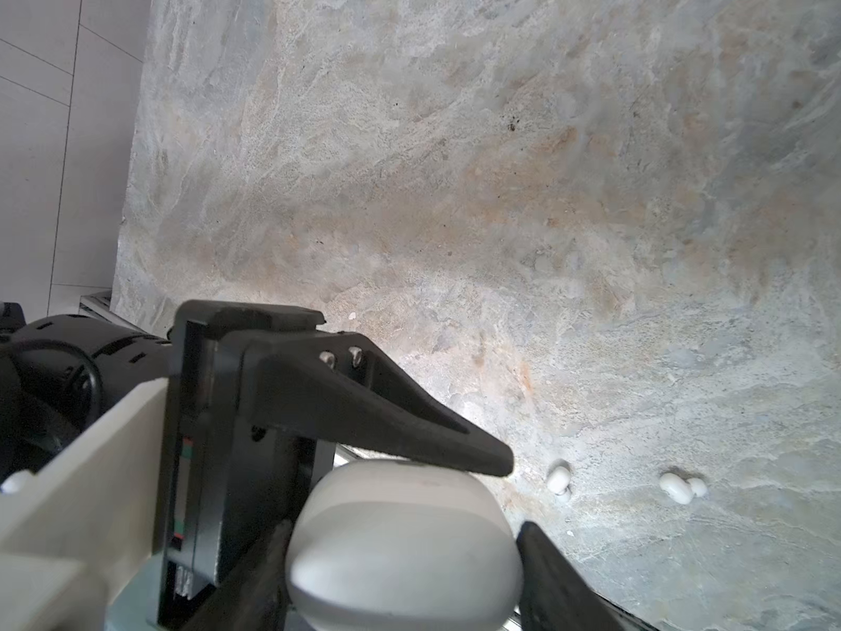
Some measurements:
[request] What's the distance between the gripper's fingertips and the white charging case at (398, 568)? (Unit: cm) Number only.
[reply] 1.2
